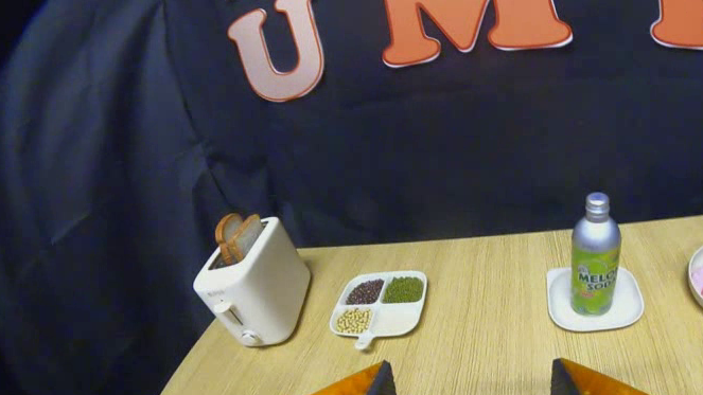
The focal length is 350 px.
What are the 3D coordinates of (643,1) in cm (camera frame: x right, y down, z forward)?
(42.3, -40.5, 33.2)

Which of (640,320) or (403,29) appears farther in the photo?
(403,29)

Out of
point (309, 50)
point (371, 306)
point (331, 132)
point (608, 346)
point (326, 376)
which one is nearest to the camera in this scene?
point (608, 346)

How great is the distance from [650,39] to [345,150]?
68.1cm

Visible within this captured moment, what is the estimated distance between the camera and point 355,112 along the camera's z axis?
737mm

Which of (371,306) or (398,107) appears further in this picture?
(398,107)

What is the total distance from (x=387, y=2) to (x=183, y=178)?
77.9 centimetres

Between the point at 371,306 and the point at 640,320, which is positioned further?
the point at 371,306

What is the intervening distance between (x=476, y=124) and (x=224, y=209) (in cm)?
80.8

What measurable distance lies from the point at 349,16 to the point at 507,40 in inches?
12.63

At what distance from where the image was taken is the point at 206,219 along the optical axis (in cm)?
103.5

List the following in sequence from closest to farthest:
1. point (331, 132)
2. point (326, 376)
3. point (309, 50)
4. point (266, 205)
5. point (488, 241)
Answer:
point (326, 376) < point (488, 241) < point (309, 50) < point (331, 132) < point (266, 205)

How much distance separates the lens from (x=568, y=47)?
449 mm

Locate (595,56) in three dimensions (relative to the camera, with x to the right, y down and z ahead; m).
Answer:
(0.377, -0.291, 0.433)

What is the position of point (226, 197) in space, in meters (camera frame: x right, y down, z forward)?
(-0.406, -0.008, 1.066)

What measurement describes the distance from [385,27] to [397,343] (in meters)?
0.63

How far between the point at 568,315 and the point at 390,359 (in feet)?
0.85

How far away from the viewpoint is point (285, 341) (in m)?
0.55

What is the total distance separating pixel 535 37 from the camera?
47.2 cm

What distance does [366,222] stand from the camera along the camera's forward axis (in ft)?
2.94

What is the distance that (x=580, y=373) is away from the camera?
0.309 feet

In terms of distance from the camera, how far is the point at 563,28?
0.44 meters

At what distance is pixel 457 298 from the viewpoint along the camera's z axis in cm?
50.5
